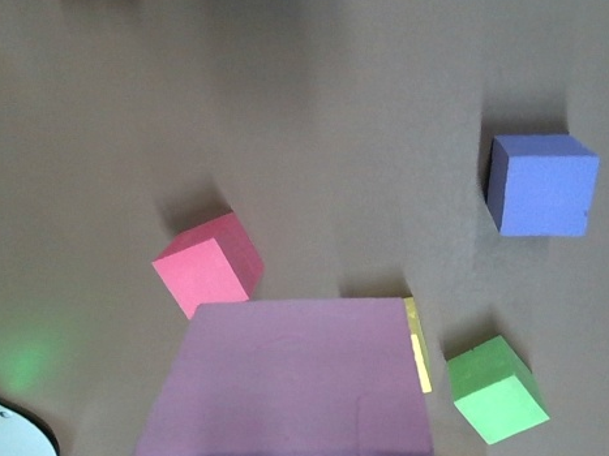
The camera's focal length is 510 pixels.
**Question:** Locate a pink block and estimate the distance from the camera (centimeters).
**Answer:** (284, 414), 11.7 cm

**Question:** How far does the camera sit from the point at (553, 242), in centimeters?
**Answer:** roughly 41.1 cm

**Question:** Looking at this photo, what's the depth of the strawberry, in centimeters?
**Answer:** There isn't a strawberry in this view.

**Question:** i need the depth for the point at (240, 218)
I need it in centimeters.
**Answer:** roughly 44.6 cm

